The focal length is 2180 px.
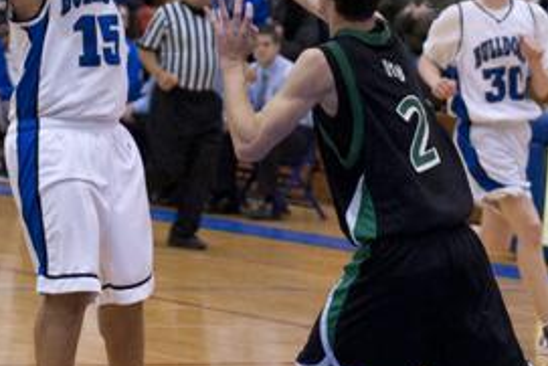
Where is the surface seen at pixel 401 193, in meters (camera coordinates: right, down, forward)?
(0.36, 0.03, 6.19)

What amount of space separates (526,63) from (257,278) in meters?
3.03

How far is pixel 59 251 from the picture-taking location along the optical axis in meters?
6.82

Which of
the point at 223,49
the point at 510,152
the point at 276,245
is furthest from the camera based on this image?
the point at 276,245

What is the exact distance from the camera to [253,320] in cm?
1161

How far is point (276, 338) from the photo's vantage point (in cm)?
1097

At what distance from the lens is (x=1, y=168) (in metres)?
19.6

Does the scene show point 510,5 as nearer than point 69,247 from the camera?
No

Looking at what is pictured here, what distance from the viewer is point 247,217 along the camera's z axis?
17.7 m

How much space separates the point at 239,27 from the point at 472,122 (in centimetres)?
528

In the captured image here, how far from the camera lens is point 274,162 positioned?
1771 cm

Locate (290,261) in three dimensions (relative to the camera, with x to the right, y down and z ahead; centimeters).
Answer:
(11, 53, 1474)

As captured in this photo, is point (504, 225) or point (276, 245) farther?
point (276, 245)

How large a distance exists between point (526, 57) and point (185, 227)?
4602 millimetres

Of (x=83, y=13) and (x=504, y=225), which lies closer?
(x=83, y=13)

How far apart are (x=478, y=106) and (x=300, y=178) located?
23.1 ft

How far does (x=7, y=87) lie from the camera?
19.5 m

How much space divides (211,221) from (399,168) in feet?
36.9

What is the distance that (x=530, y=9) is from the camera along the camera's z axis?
1132 cm

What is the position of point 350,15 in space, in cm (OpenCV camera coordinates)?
(22, -49, 637)

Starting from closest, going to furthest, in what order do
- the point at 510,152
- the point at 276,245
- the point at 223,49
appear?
the point at 223,49
the point at 510,152
the point at 276,245

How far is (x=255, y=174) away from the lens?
1805 cm

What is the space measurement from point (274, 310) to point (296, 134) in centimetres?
555
